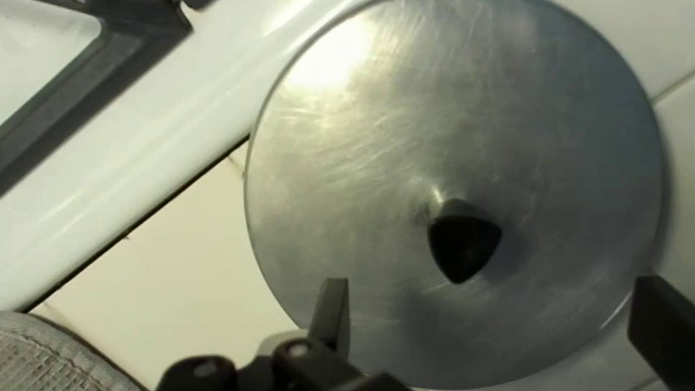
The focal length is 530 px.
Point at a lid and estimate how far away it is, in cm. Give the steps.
Pixel: (452, 186)
Edge pixels: (290, 65), (623, 302)
Apparent size = sqrt((623 - 290)**2 + (302 - 65)**2) = 409 px
True size ~ 15.4 cm
Distance from the camera = focal length * true size / apparent size = 530 * 15.4 / 409 = 20.0 cm
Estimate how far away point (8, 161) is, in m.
0.218
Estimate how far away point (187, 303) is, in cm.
23.9
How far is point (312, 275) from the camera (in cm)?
20.5
